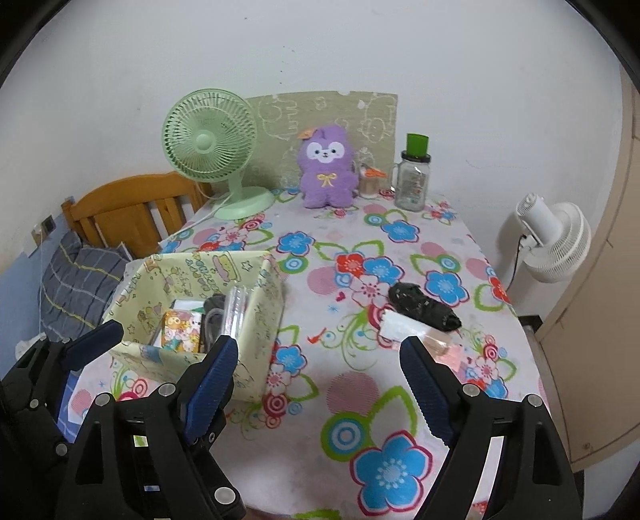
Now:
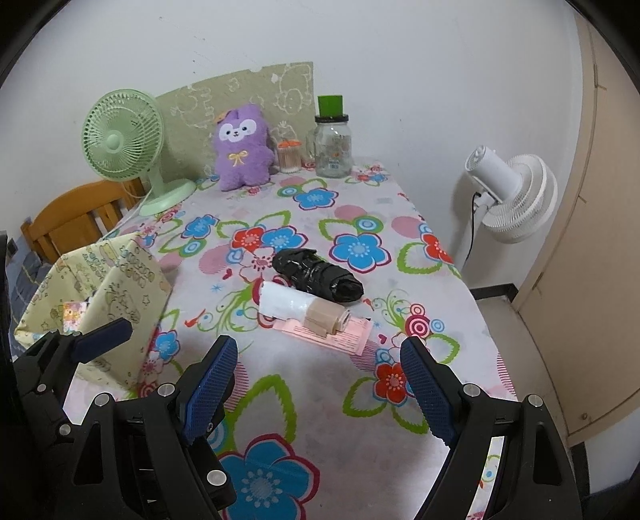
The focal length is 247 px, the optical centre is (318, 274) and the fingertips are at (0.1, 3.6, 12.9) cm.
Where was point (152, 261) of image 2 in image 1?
[277, 279]
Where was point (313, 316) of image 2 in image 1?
[428, 341]
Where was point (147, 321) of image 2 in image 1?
[272, 336]
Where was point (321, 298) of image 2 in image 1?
[433, 328]
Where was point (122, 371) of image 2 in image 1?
[258, 385]
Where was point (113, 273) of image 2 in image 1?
[258, 293]
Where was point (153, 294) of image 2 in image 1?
[277, 311]
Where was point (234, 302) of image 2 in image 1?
[353, 324]
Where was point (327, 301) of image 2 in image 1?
[437, 330]
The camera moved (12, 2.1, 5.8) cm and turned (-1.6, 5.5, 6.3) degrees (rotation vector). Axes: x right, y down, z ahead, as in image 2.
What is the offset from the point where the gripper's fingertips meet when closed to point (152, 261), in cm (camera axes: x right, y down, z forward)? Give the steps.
In image 1: (277, 279)
Lens distortion: too large to triangulate
Depth by eye ~ 24.8 cm
Right of the camera ~ -20.0 cm
Down from the camera ~ -1.6 cm
From the fingertips = (right, down, depth) - fingertips = (-20.0, -1.6, 24.8) - (0.1, 3.6, 12.9) = (-20.1, -5.2, 11.9) cm
Is that point where the fingertips would close? no
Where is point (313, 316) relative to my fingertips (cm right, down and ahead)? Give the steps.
In image 1: (428, 341)
Lens distortion: too large to triangulate
Depth by eye ~ 22.5 cm
Right of the camera = (x - centre x) * depth / focal length = (313 - 318) * 22.5 / 247 = -0.5 cm
Down from the camera = (y - centre y) * depth / focal length = (316 - 274) * 22.5 / 247 = 3.8 cm
From the fingertips = (right, down, depth) - fingertips = (-0.5, 3.8, 22.5) - (0.1, 3.6, 12.9) = (-0.6, 0.2, 9.6) cm
Is that point where the fingertips would close? no
